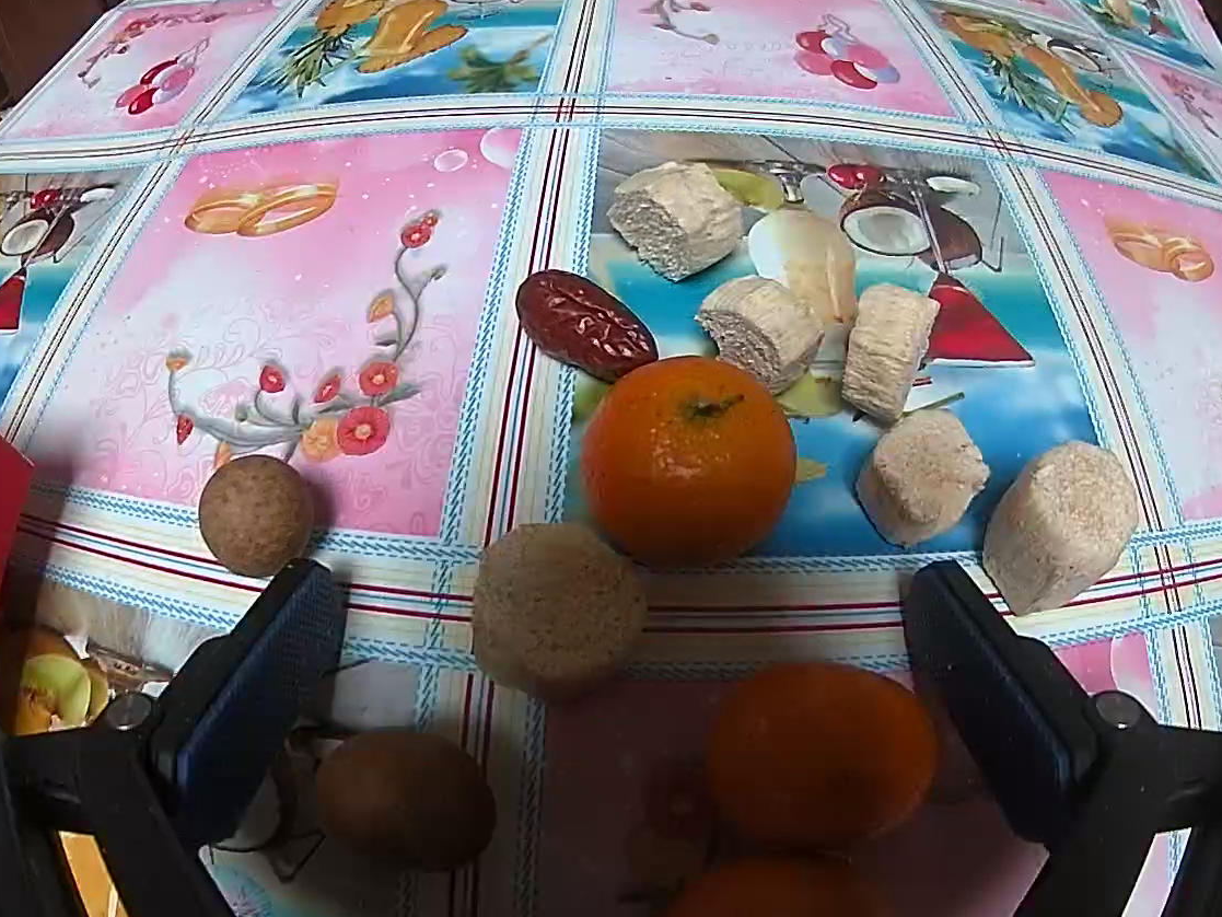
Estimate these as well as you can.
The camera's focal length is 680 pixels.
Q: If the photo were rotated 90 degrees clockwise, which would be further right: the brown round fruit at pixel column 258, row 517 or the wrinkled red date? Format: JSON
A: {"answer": "the wrinkled red date"}
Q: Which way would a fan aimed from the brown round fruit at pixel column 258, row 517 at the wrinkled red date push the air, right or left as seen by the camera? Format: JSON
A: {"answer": "right"}
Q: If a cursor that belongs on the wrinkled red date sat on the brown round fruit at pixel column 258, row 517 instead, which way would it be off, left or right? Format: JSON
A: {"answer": "left"}
